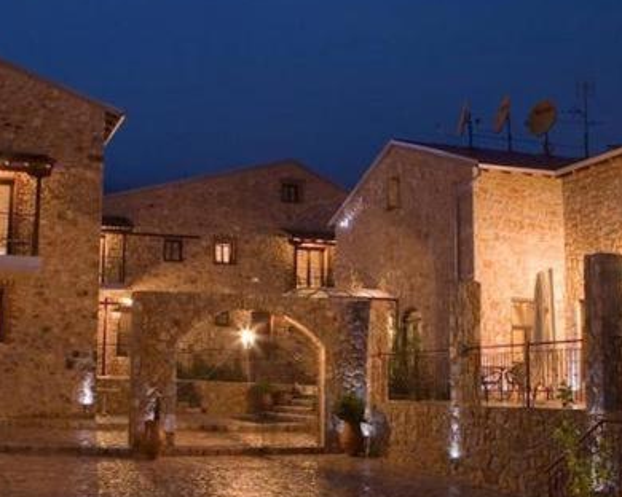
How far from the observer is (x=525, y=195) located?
750 inches

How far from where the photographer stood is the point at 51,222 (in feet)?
69.9

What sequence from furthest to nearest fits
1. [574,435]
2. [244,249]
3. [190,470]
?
[244,249]
[190,470]
[574,435]

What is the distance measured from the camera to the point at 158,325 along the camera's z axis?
55.2 ft

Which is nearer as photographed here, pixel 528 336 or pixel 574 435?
pixel 574 435

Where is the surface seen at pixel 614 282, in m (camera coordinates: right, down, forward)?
(3.47, 0.40, 10.83)

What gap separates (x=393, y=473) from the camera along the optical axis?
14.3m

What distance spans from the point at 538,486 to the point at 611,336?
2249 mm

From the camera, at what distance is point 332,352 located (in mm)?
17596

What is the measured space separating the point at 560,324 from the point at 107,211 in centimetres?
1501

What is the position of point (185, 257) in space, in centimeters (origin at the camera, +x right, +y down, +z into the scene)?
(-389, 27, 2857)

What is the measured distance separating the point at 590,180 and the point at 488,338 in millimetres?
3719

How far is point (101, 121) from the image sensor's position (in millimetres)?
21901

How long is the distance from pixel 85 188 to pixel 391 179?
7227 millimetres

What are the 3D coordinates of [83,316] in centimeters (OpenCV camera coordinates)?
(-529, 158, 2129)

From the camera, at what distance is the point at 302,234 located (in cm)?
2956

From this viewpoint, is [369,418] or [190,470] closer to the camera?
[190,470]

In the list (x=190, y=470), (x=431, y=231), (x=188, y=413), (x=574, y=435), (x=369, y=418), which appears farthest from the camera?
(x=188, y=413)

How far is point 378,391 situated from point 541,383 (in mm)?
2861

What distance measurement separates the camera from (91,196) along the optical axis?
21618mm

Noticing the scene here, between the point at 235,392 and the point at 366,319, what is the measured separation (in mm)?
8094

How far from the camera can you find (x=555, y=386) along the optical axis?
15.6 m

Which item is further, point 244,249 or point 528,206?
point 244,249
